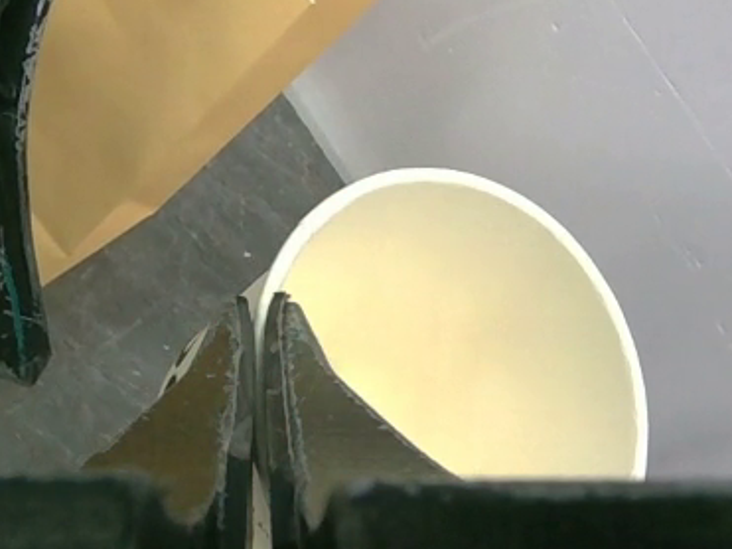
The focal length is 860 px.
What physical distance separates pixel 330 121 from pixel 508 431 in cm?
52.1

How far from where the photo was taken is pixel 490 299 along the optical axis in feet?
0.62

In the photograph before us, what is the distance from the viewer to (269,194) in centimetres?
61.6

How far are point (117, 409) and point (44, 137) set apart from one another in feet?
0.55

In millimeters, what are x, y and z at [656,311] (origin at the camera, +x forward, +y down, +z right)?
(608, 24, 195)

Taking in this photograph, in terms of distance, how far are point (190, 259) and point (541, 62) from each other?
268mm

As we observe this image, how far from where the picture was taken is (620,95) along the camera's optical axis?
56.1cm

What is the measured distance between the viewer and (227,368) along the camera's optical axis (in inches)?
4.27

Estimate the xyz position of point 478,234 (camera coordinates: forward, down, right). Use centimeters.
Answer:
(18.3, -0.9, 2.3)

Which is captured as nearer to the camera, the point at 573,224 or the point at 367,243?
the point at 367,243

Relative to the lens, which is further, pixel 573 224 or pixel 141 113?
pixel 573 224

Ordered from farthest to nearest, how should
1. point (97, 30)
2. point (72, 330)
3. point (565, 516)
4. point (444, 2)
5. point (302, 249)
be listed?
1. point (444, 2)
2. point (72, 330)
3. point (97, 30)
4. point (302, 249)
5. point (565, 516)

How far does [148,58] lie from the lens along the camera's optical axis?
332 mm

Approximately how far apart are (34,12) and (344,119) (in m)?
0.50

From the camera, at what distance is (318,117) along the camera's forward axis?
68.0 cm

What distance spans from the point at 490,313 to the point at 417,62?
467mm

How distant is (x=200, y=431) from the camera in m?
0.09

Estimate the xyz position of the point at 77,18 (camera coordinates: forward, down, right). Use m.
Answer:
(0.338, -0.106, -0.119)

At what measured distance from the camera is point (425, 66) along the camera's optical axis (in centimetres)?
62.6

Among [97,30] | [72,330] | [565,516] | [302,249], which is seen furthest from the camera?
[72,330]

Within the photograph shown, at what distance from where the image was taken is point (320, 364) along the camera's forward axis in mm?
112

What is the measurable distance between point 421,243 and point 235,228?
0.41 meters

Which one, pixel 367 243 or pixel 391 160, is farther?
pixel 391 160
